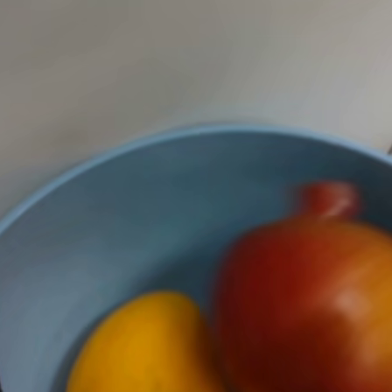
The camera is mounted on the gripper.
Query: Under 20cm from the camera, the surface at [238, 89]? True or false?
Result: false
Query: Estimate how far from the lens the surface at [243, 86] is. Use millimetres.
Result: 249mm
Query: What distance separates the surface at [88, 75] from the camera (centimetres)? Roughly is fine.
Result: 21cm
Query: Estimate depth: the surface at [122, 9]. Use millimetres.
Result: 196mm
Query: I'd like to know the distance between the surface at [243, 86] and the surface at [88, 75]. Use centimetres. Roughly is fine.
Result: 8cm
